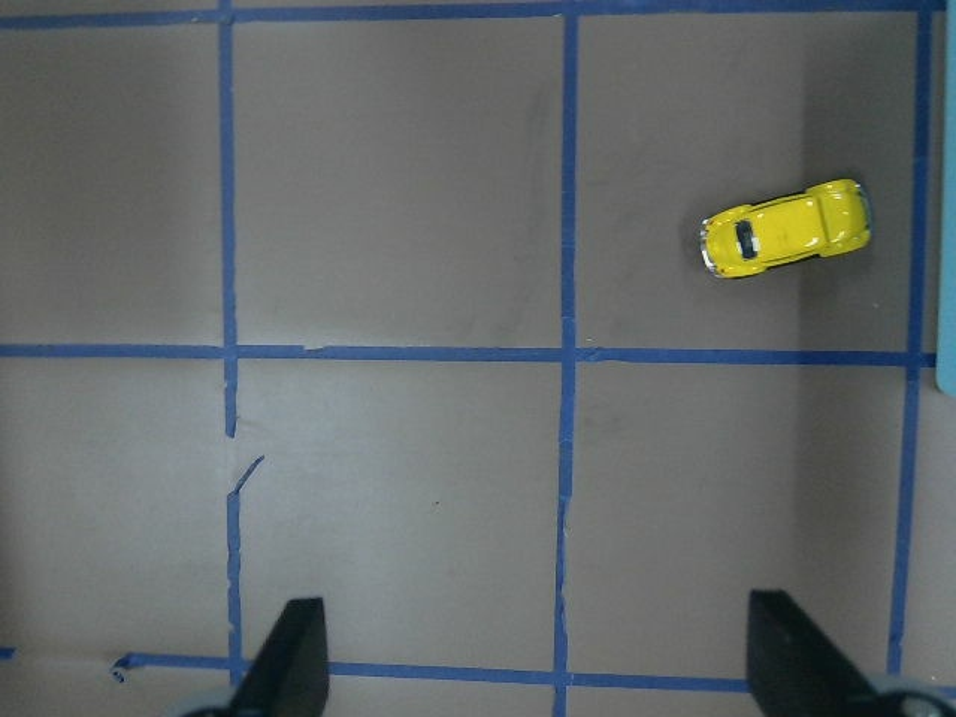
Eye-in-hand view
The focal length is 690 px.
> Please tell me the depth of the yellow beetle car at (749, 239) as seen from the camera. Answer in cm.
45.3cm
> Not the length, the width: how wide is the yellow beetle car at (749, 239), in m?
0.041m
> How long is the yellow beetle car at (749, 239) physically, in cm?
11.4cm
